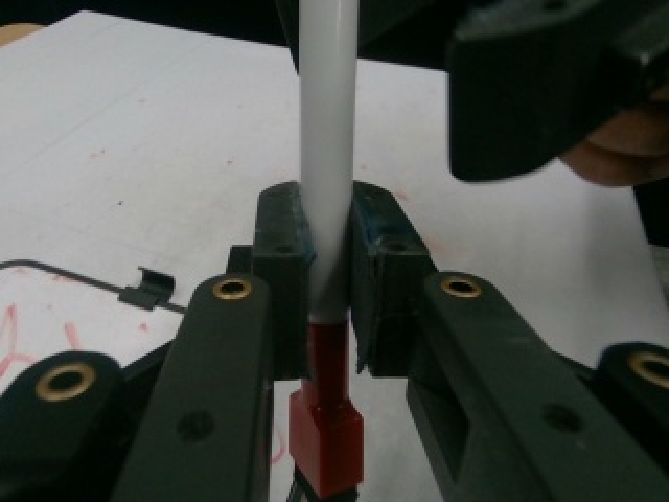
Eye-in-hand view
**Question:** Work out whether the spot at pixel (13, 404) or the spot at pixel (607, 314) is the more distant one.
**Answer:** spot at pixel (607, 314)

